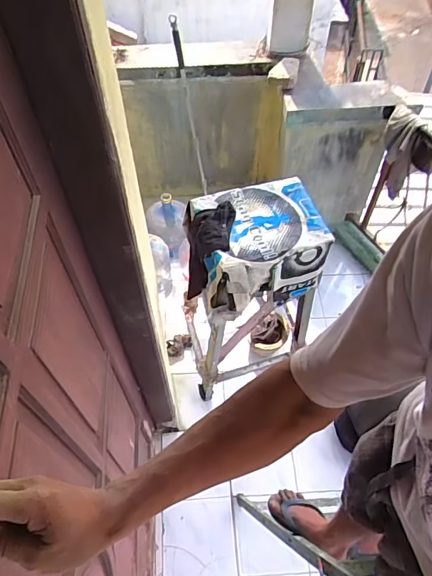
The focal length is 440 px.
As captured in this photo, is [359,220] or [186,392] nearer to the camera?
[186,392]

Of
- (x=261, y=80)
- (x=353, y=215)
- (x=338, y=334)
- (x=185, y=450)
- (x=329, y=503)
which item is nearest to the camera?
(x=338, y=334)

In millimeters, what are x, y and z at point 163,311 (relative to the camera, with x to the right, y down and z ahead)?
(-284, 127, 2399)

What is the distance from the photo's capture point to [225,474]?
443 mm

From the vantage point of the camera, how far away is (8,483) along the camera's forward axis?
1.296ft

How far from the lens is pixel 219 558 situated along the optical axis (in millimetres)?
1776

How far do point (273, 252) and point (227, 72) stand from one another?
1.089m

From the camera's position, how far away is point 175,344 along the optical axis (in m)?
2.266

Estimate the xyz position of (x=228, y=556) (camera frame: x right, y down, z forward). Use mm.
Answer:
(51, 1077, 1781)

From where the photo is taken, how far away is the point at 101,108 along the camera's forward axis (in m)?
0.746

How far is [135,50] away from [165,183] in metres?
0.877

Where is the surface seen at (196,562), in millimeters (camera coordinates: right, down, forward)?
(-80, 1096, 1773)

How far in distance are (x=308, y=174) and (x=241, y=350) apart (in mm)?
912

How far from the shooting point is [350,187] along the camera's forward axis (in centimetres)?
214.6

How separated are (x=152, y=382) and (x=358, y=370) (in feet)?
4.160

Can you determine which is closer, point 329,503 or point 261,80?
point 329,503

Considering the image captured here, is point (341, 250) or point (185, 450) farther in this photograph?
point (341, 250)

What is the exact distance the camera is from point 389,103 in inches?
69.18

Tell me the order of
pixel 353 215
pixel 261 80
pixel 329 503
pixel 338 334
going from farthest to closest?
pixel 353 215
pixel 261 80
pixel 329 503
pixel 338 334

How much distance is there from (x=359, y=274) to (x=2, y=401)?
2.178m

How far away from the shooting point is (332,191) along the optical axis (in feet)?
7.033

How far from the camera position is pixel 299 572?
174.0 cm

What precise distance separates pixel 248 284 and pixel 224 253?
0.129 metres
